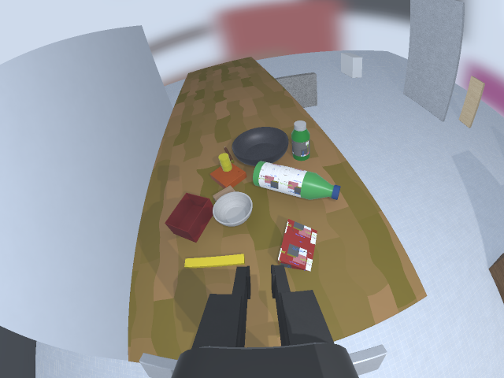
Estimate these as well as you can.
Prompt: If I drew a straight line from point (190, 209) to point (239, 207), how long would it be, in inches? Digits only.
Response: 5

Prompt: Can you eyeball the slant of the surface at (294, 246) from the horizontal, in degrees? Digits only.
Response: 27

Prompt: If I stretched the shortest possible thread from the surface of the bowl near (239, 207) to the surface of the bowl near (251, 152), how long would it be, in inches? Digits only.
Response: 4

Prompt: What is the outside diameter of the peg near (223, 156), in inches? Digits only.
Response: 1

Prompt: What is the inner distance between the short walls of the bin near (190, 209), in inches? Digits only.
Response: 3

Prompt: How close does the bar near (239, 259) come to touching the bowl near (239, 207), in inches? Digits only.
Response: 2

